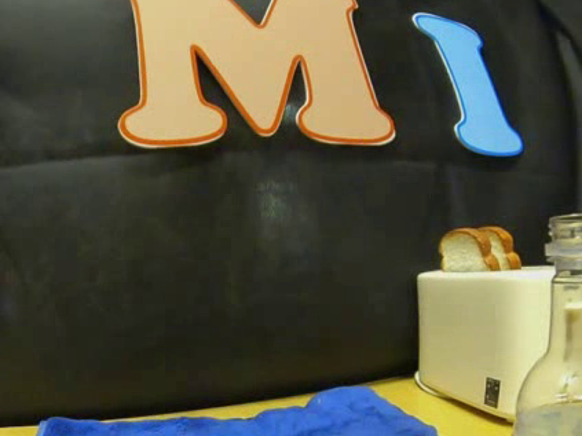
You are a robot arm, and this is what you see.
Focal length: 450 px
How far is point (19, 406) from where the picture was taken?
385 mm
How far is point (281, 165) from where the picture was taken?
499 mm
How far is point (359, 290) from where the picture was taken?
526 mm
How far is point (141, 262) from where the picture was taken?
441 mm
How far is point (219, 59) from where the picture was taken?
475 mm
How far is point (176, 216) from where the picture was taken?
455 mm
